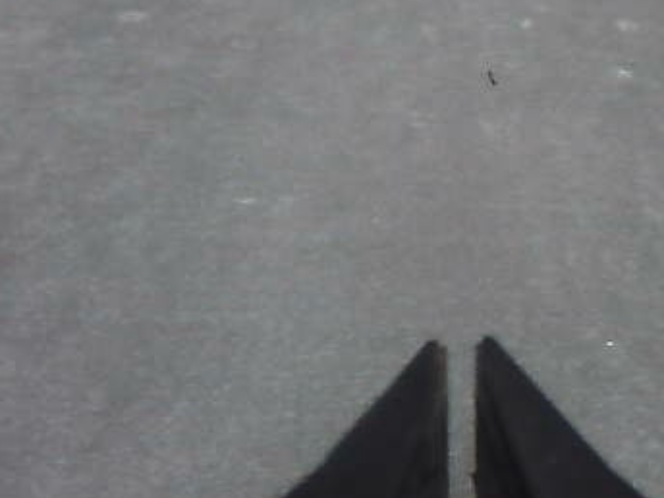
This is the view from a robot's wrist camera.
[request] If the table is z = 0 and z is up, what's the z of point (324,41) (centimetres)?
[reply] 0.0
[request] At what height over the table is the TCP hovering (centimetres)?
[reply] 12.5
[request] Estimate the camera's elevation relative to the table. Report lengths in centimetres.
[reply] 21.4
